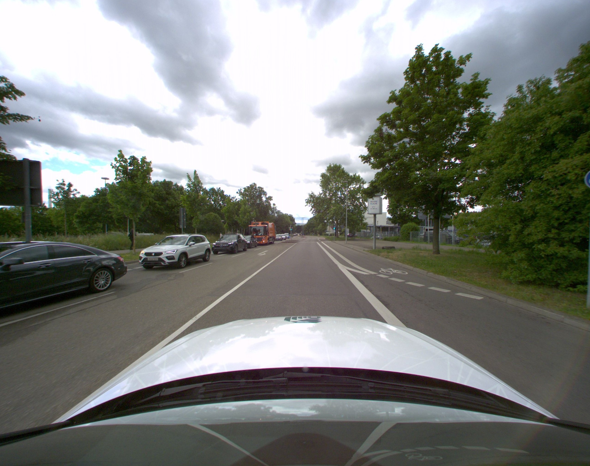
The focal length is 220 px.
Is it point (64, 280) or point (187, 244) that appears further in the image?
point (187, 244)

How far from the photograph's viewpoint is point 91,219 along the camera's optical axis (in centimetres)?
2486

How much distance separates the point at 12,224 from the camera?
40352mm

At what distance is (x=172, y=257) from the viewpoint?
10.00 meters

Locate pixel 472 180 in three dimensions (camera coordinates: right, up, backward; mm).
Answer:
(6487, 1887, -8037)

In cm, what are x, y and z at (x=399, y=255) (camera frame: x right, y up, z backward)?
(559, -121, -1179)

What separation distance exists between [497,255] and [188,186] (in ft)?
79.4

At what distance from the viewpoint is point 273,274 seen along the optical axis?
325 inches

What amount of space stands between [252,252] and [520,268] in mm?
15937

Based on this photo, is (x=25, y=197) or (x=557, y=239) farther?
(x=25, y=197)

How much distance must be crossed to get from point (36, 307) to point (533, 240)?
11.1 m

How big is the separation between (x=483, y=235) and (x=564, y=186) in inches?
79.8

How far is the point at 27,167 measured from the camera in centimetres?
879

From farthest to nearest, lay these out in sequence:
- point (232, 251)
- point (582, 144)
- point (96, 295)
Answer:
point (232, 251), point (96, 295), point (582, 144)

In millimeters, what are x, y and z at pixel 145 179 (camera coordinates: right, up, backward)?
(-9895, 3464, -14971)

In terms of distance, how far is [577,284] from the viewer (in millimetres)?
4284

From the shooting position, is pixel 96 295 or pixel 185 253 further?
pixel 185 253

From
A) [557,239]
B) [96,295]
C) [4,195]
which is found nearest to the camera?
[557,239]

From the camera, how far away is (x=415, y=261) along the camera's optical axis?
944 cm

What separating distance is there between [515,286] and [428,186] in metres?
6.92

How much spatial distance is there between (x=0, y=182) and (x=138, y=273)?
195 inches

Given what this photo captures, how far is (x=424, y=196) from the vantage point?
40.9 feet

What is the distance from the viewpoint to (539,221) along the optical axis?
5.11 m
